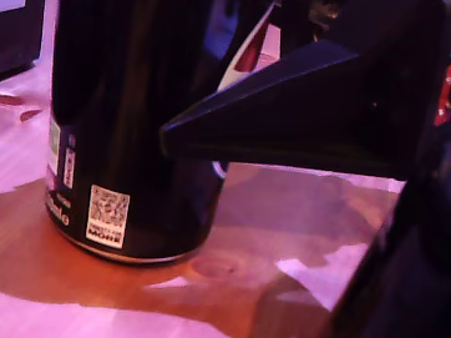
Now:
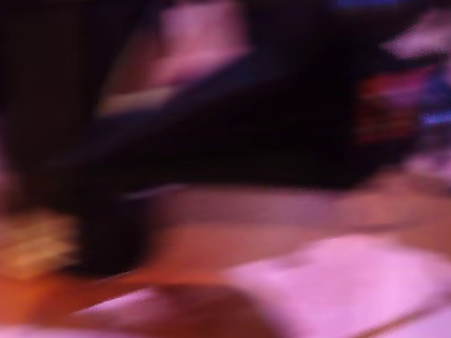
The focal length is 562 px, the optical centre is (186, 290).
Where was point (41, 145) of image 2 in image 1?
[141, 98]
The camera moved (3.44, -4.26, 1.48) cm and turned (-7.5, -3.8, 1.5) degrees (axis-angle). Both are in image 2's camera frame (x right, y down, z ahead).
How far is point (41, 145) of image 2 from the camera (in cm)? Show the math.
In image 1: (141, 98)
Lens distortion: small
With the camera's turn undone = (141, 98) rotated by (7.5, 3.8, -1.5) degrees = (171, 13)
Disparity in y = 13 - 145 = -132 px
Pixels from centre = 13 - 290 = -277 px
Depth = (focal length · move down - pixels from centre · move ahead) / disparity = (562 · (-4.26) - (-277) · 1.48) / (-132) = (-2394.12 - (-409.96)) / (-132) = -1984.16 / (-132) = 15.0 cm
